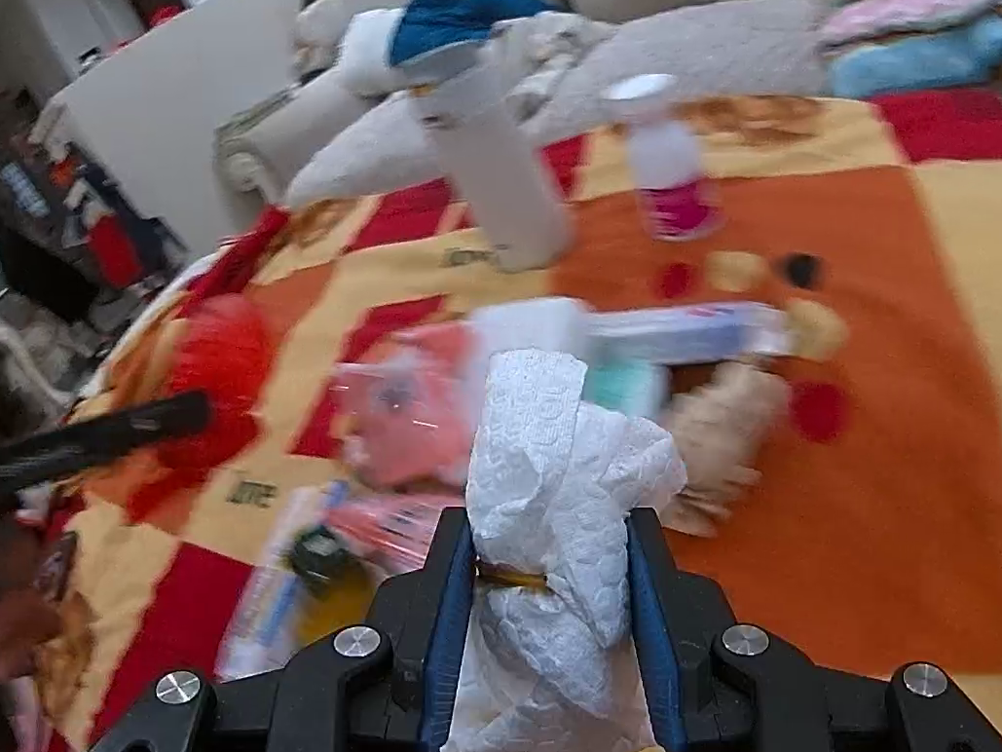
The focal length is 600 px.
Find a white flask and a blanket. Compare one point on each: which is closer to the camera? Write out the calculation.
White flask: at (496, 169), depth ≈ 38.6 cm
Blanket: at (988, 490), depth ≈ 18.3 cm
Comparison: 18.3 < 38.6
Closer: blanket
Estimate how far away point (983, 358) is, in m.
0.22
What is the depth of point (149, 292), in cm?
171.0
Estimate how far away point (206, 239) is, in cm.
162.5
